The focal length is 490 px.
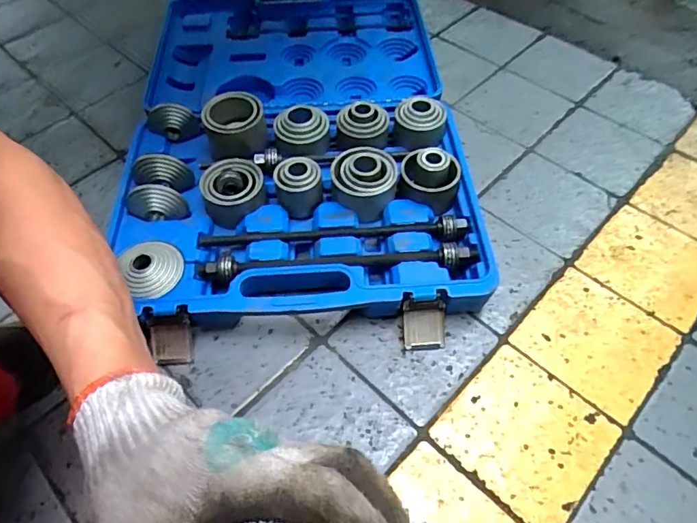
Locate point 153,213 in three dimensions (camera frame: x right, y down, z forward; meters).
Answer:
(-0.258, -0.063, 0.636)

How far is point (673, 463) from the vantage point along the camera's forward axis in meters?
0.51

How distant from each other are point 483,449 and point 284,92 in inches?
24.81

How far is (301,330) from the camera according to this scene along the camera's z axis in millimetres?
595

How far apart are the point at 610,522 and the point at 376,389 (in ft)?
0.84

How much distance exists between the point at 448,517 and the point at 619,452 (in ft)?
0.63

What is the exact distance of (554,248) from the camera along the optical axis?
26.12 inches

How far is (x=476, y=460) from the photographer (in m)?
0.51

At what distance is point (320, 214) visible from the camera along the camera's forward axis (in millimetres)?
648

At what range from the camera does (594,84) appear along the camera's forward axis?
855mm

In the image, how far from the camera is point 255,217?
2.112 ft

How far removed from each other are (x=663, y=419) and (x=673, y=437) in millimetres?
19

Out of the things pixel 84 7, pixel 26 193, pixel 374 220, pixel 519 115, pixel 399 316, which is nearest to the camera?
pixel 26 193

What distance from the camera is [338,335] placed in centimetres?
59.1

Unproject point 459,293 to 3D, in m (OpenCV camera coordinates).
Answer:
(0.126, 0.037, 0.560)

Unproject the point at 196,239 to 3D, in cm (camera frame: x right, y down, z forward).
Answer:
(-19.6, -2.8, 61.9)

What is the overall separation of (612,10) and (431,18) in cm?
38.0

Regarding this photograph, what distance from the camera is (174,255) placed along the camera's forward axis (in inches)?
23.67

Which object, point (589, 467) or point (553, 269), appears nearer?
point (589, 467)

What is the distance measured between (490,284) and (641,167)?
364mm

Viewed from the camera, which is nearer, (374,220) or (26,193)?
(26,193)

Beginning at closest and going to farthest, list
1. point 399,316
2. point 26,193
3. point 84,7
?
point 26,193
point 399,316
point 84,7

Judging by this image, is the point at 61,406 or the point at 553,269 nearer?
the point at 61,406
